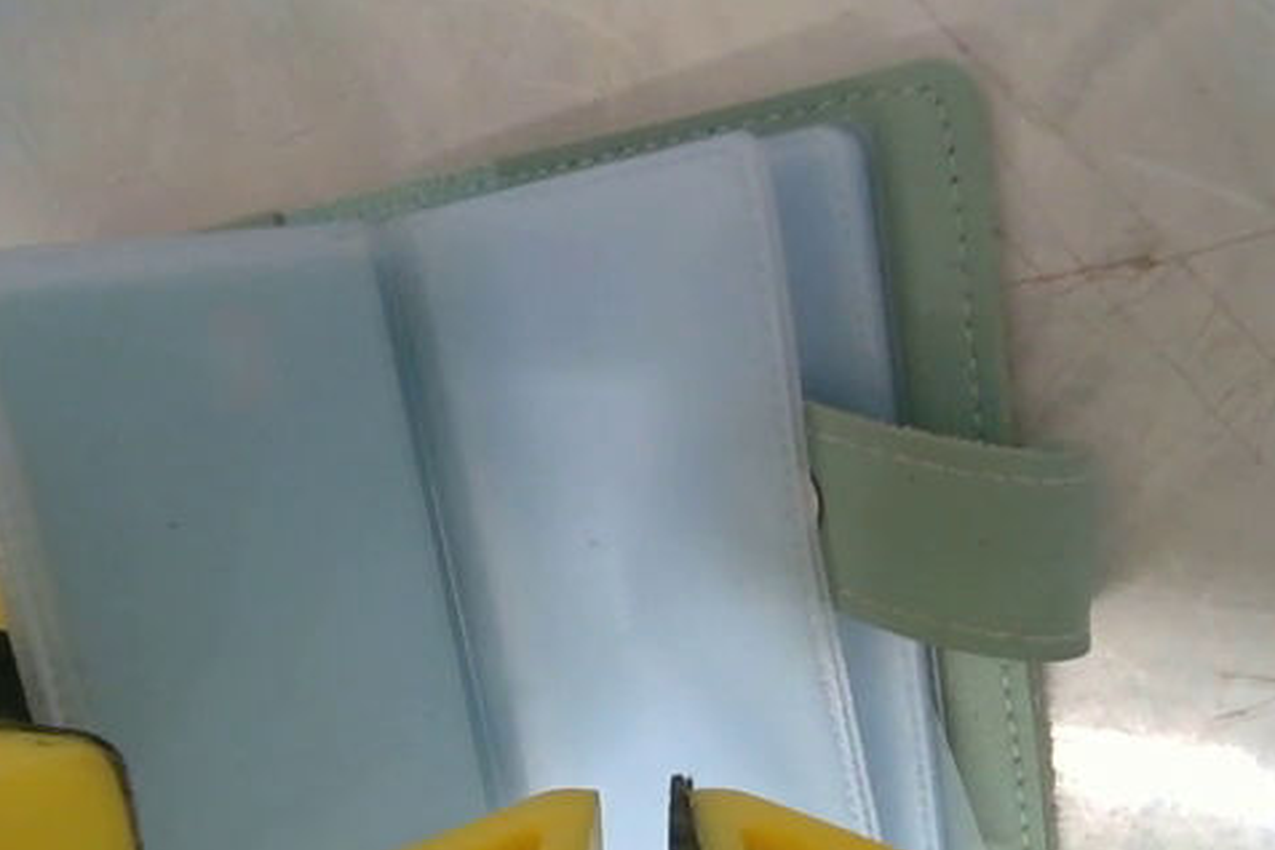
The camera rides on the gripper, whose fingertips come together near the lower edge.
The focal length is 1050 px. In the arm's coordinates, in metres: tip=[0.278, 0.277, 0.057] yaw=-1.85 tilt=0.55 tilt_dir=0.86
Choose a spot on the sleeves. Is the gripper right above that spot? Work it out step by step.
Sleeves: at (586, 471)
Going straight down, the gripper lands at: (780, 690)
Gap right in the picture ~ -0.026 m
Gap up in the picture ~ 0.023 m
Picture right, in the arm's axes = (cos(yaw), sin(yaw)) = (cos(-1.85), sin(-1.85)) = (-0.276, -0.961)
Picture up, in the arm's axes = (-sin(yaw), cos(yaw)) = (0.961, -0.276)
Move = gap right * picture right + gap up * picture up = -0.026 * (-0.276, -0.961) + 0.023 * (0.961, -0.276) = (0.029, 0.019) m
Target = tip + move = (0.278, 0.277) + (0.029, 0.019) = (0.307, 0.296) m
Length of the move = sqrt(0.029**2 + 0.019**2) = 0.035 m
Lined up (within 0.02 m)? 0.035 >= 0.02, so no
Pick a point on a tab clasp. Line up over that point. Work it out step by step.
Tab clasp: at (958, 525)
Going straight down, the gripper lands at: (780, 690)
Gap right in the picture ~ 0.019 m
Gap up in the picture ~ 0.023 m
Picture right, in the arm's axes = (cos(yaw), sin(yaw)) = (cos(-1.85), sin(-1.85)) = (-0.276, -0.961)
Picture up, in the arm's axes = (-sin(yaw), cos(yaw)) = (0.961, -0.276)
Move = gap right * picture right + gap up * picture up = 0.019 * (-0.276, -0.961) + 0.023 * (0.961, -0.276) = (0.017, -0.025) m
Target = tip + move = (0.278, 0.277) + (0.017, -0.025) = (0.295, 0.252) m
Length of the move = sqrt(0.017**2 + (-0.025)**2) = 0.030 m
Lined up before moving (within 0.02 m)? 0.030 >= 0.02, so no
